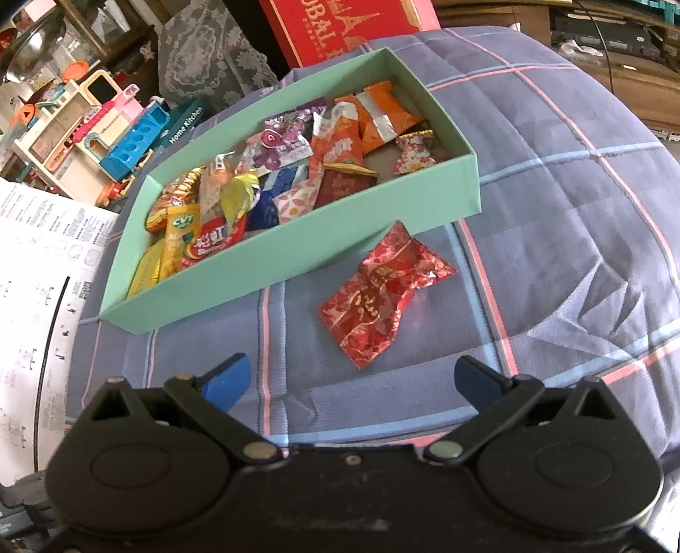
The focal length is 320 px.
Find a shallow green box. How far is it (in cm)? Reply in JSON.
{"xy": [433, 196], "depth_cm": 20.1}
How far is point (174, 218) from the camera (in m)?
0.325
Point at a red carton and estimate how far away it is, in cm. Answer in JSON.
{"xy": [313, 31], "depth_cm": 51.5}
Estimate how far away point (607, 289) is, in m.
0.156
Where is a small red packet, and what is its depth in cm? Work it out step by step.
Pixel: (362, 315)
Edge pixels: (338, 343), (426, 247)
Span in pixels = √((426 − 338)² + (343 − 247)²) = 130 px
Actual span ≈ 8.6 cm
Depth = focal length × actual span ÷ span in pixels = 320 × 8.6 ÷ 130 = 21.2 cm
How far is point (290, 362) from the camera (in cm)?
22.0
